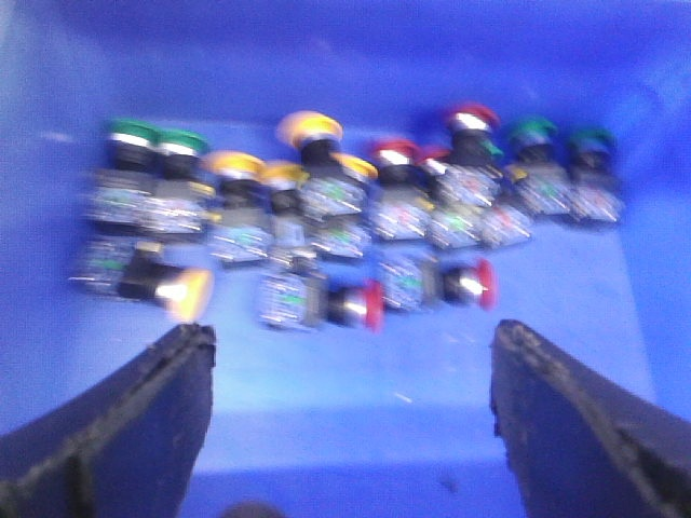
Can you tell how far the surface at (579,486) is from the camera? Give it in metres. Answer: 0.081 meters
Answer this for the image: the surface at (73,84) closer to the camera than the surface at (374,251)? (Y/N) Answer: Y
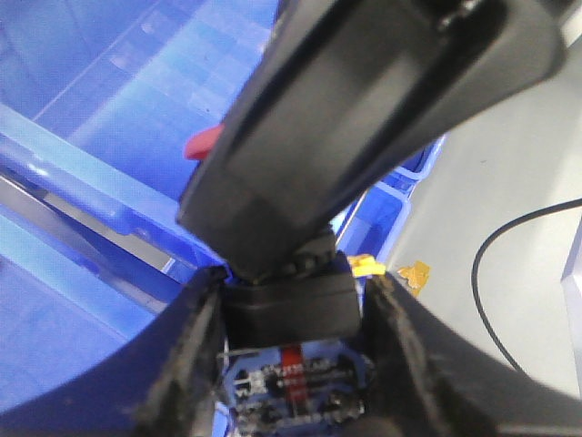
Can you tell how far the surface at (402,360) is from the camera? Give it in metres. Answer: 0.087 meters
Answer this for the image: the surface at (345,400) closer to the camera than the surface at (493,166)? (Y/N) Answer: Y
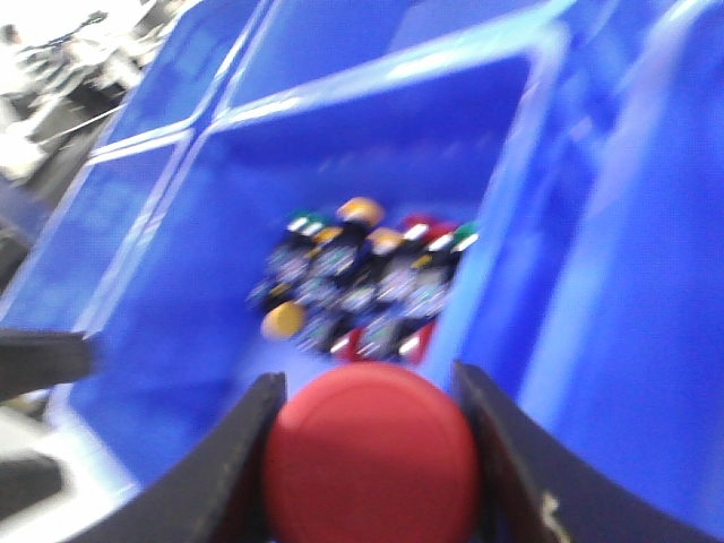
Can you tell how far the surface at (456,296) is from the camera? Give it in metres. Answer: 0.229 meters
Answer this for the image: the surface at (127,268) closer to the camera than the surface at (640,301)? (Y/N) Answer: N
